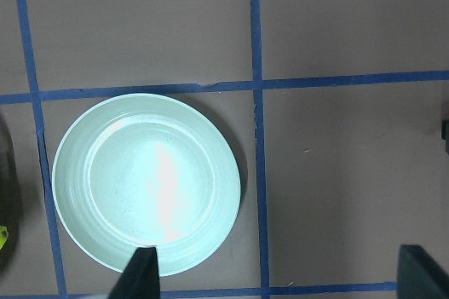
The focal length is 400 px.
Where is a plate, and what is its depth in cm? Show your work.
Position in the image: (146, 175)
Endpoints: (52, 174), (239, 193)
Size in pixels = sqrt((239 - 52)^2 + (193 - 174)^2) = 188 px
True size ≈ 19.8 cm
Distance = focal length * true size / size in pixels = 400 * 19.8 / 188 = 42.1 cm
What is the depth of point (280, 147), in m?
0.433
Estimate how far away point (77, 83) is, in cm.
42.4
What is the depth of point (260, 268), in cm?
46.0
